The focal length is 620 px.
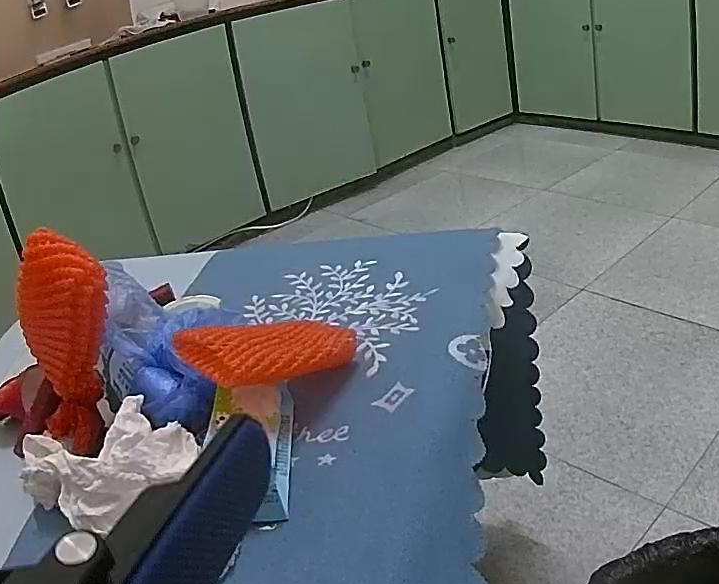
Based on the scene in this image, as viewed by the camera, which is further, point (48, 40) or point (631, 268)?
point (48, 40)

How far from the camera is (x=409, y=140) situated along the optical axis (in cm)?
241.9

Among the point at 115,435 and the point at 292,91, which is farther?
the point at 292,91

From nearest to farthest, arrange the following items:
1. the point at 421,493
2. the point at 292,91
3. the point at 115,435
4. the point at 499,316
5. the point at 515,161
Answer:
the point at 421,493 → the point at 115,435 → the point at 499,316 → the point at 292,91 → the point at 515,161

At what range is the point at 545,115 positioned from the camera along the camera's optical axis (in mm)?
2645

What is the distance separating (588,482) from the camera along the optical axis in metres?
0.908

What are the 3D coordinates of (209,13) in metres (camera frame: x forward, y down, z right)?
(1.835, -0.882, -0.538)

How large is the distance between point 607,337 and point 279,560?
1072 mm

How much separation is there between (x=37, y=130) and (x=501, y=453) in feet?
5.155

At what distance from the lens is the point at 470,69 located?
99.19 inches

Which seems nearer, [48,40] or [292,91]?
[48,40]

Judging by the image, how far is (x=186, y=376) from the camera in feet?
1.400

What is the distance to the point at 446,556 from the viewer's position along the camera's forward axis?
0.990 feet

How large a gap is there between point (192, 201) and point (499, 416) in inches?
58.88

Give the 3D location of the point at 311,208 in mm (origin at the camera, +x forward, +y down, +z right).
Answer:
(2287, -307, -185)

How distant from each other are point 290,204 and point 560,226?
3.206ft

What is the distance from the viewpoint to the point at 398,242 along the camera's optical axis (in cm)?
63.6

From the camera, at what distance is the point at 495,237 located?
59.7 cm

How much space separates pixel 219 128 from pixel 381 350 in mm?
1661

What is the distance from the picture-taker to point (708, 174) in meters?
1.826

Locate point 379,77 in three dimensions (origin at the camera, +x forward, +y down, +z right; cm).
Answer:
(224.8, -81.1, 5.3)

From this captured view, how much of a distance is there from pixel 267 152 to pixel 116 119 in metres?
0.559

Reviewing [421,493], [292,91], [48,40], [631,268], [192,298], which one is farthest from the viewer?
[292,91]
